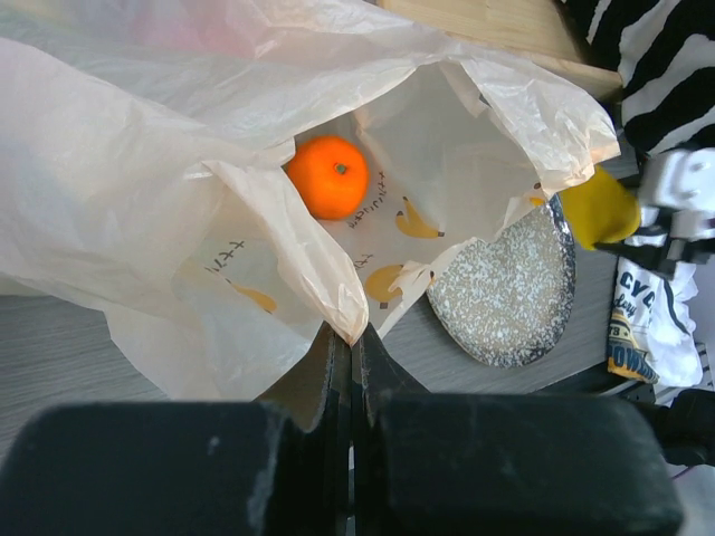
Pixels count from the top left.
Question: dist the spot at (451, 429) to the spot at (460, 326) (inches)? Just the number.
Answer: 18.6

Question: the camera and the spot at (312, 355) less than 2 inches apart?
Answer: no

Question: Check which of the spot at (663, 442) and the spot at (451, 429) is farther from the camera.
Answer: spot at (663, 442)

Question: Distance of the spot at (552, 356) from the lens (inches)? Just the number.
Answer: 22.9

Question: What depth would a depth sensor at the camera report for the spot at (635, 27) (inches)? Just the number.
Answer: 23.6

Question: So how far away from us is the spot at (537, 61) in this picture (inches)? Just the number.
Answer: 21.6

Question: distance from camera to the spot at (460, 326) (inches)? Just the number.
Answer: 19.3

